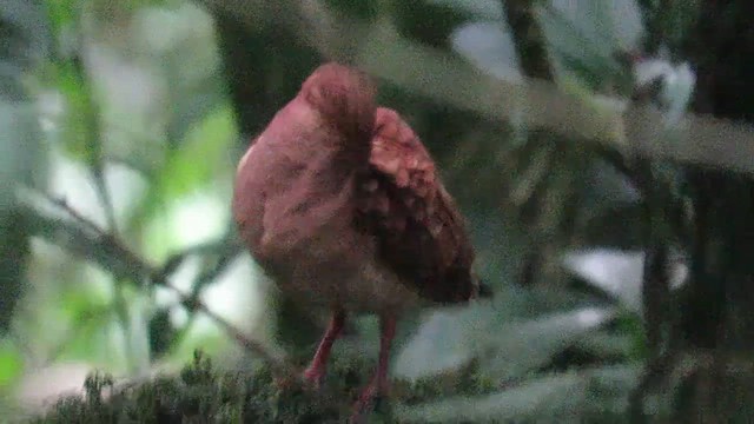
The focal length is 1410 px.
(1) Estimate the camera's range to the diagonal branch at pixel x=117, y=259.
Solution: ~82.7cm
